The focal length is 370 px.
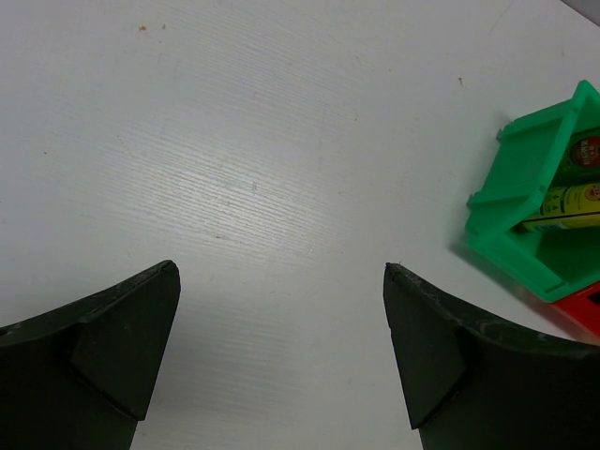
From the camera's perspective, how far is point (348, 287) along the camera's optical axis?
1.091 feet

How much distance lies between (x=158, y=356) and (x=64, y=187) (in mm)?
194

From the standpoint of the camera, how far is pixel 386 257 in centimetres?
34.8

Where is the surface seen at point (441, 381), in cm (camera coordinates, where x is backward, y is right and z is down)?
(-9.0, 3.6, 3.7)

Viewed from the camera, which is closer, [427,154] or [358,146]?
[358,146]

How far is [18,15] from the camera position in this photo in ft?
0.860

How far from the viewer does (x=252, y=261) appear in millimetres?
305

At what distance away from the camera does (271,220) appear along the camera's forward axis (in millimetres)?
313

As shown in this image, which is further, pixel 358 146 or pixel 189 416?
pixel 358 146

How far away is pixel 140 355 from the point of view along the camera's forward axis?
113 mm

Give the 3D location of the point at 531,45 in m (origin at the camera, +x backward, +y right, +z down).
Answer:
(-0.434, 0.284, -0.219)

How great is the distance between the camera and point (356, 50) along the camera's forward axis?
353 mm

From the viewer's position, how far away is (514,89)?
420mm

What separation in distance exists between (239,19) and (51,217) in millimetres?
222

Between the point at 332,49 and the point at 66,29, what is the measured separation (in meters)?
0.220

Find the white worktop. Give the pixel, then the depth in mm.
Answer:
(280,140), 321 mm

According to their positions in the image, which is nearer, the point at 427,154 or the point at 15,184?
the point at 15,184
